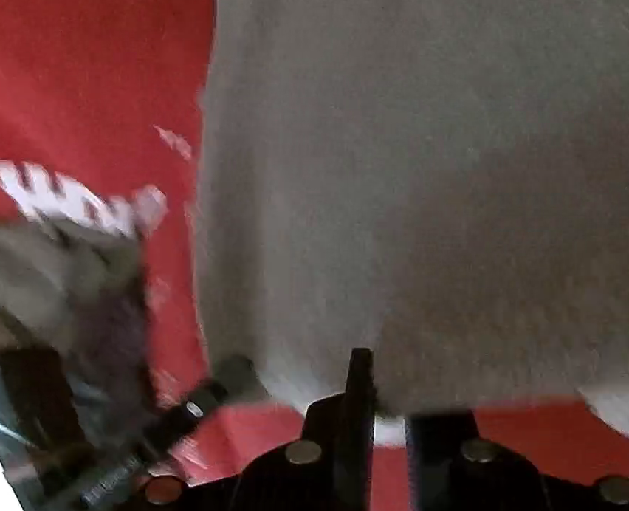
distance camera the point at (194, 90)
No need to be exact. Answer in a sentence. Seen from the camera, the point at (194, 90) lies at a depth of 16 inches.
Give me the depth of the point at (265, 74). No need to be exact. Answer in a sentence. The z-distance from the camera to the point at (265, 74) is 8 inches.
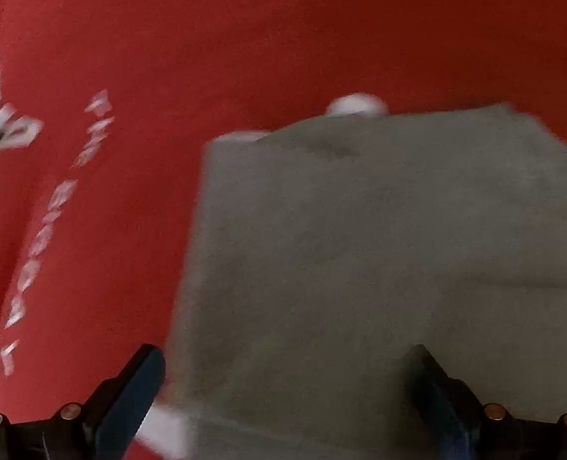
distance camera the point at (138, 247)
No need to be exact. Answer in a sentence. Seen from the camera, the point at (138, 247) lies at a depth of 8 inches.
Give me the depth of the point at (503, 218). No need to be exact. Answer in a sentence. The z-distance from the camera to the point at (503, 218) is 5 inches.
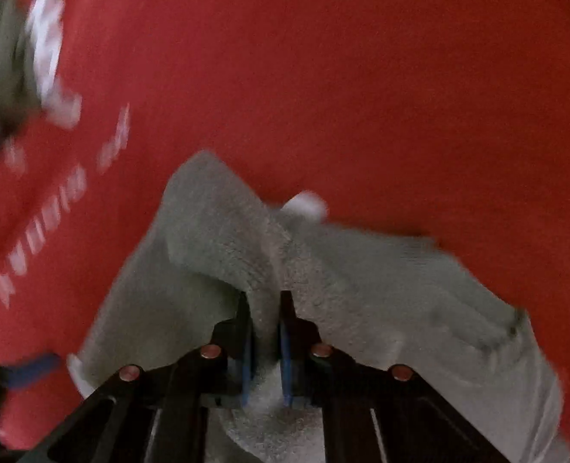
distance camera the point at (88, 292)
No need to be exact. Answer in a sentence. Seen from the camera, the point at (88, 292) lies at a depth of 6 inches.
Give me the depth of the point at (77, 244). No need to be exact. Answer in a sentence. The z-distance from the camera to the point at (77, 244) is 7 inches.
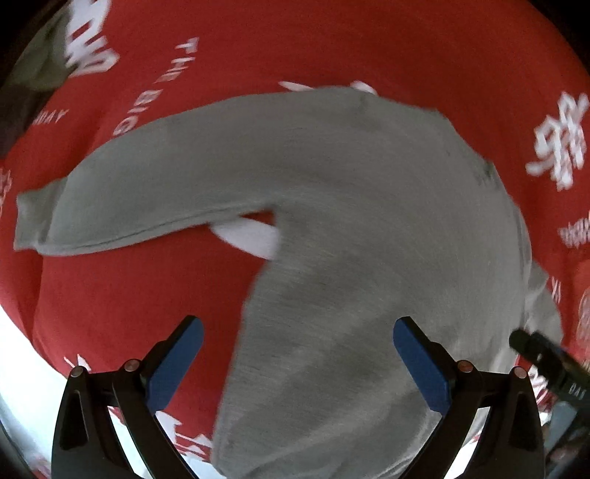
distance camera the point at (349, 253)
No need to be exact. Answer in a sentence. Seen from the camera, the point at (349, 253) lies at a depth of 6 inches.
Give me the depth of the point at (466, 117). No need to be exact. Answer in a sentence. The z-distance from the camera to the point at (466, 117) is 9 inches.
